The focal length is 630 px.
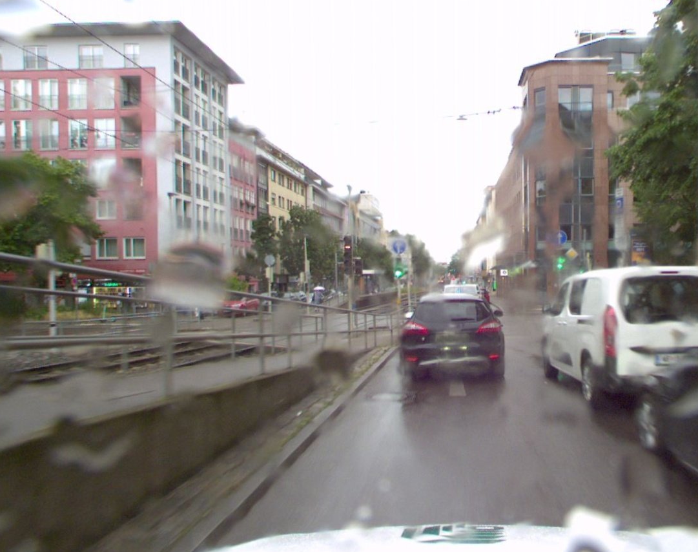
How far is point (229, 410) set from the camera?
5902mm

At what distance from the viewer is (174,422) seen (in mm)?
4797

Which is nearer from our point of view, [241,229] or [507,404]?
[507,404]

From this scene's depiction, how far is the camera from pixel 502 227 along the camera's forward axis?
7159 centimetres

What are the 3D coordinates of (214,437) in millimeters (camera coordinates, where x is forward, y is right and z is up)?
(5465, -1086, -1341)

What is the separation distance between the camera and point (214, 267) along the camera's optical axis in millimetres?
56253

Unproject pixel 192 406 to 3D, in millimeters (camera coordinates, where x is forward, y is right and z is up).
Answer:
(5109, -1181, -1008)

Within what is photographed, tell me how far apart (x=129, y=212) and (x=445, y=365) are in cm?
4367

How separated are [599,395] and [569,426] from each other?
0.81 meters

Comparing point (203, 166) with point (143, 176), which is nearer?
point (143, 176)

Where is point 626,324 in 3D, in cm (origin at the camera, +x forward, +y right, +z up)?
(706, 333, -57)

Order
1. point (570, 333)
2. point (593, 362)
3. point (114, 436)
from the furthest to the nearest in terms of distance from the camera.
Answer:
1. point (570, 333)
2. point (593, 362)
3. point (114, 436)

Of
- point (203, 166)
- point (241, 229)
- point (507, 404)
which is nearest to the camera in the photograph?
point (507, 404)

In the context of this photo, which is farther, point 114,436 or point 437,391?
point 437,391

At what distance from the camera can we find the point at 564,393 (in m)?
8.66

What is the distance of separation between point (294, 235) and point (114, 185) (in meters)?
29.4

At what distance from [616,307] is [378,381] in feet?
14.8

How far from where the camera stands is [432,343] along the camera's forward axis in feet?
32.6

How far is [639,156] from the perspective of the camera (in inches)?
1001

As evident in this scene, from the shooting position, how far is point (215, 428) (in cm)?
552

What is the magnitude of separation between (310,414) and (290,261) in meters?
66.1

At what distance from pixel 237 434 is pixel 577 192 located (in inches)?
1655

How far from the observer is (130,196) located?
49.0 meters
